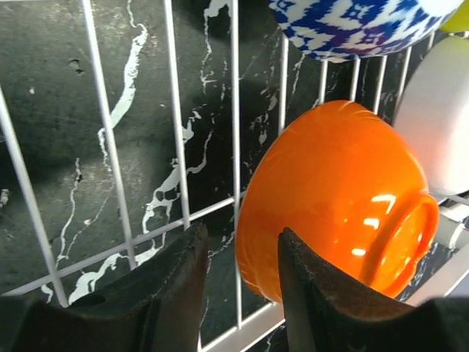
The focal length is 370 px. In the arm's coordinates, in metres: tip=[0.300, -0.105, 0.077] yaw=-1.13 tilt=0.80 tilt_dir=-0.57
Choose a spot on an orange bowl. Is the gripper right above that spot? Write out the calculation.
Orange bowl: at (337, 187)
Spot straight below the gripper: (162, 178)
Error right in the image ≈ 0.035 m
Error up in the image ≈ 0.016 m (measured parallel to the ground, though from here the point appears below the landing spot)
Image right, in the arm's axes = (cos(yaw), sin(yaw)) = (cos(-1.13), sin(-1.13)) = (0.427, -0.904)
Image up, in the arm's axes = (-sin(yaw), cos(yaw)) = (0.904, 0.427)
Move = error right × image right + error up × image up = 0.035 × (0.427, -0.904) + 0.016 × (0.904, 0.427) = (0.029, -0.025) m
Goal = tip + move = (0.300, -0.105) + (0.029, -0.025) = (0.329, -0.130) m
Distance to move = √(0.029² + (-0.025)²) = 0.038 m
Lined up (within 0.02 m)? 0.038 ≥ 0.02, so no
